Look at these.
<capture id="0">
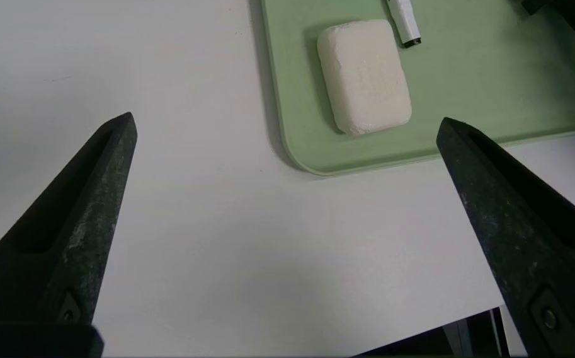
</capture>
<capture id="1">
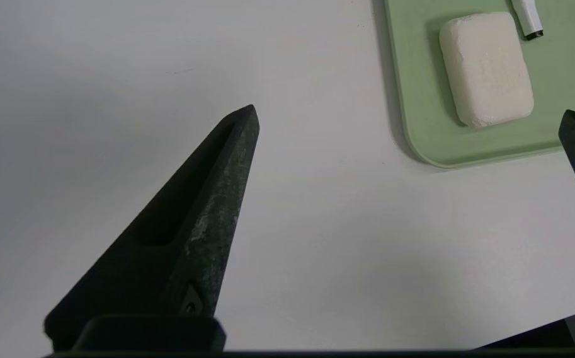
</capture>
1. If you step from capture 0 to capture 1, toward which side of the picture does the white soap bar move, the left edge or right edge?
Right edge.
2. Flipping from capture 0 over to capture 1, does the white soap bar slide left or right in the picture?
Right.
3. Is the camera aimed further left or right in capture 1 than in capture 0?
Left.
